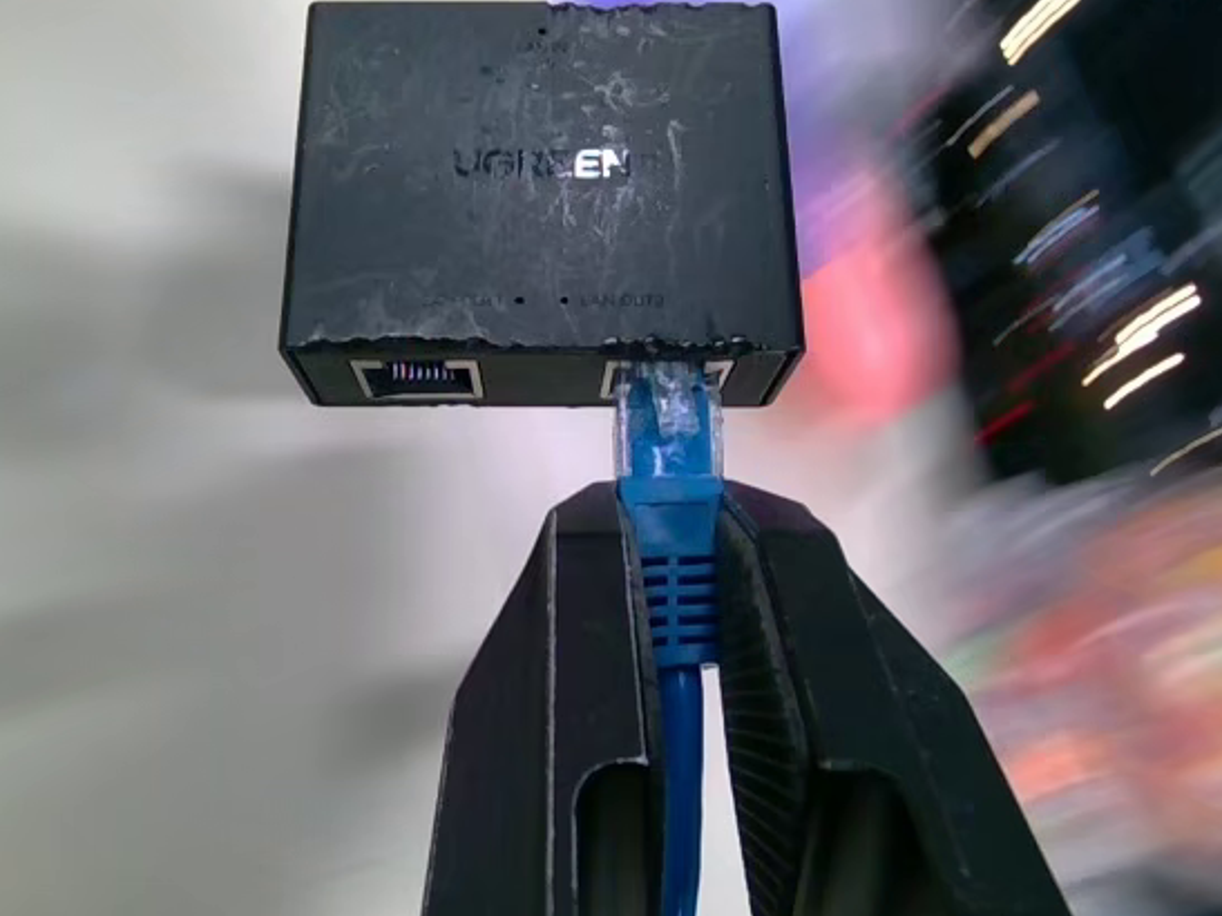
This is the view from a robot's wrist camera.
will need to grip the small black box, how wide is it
0.054 m
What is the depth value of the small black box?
0.095 m
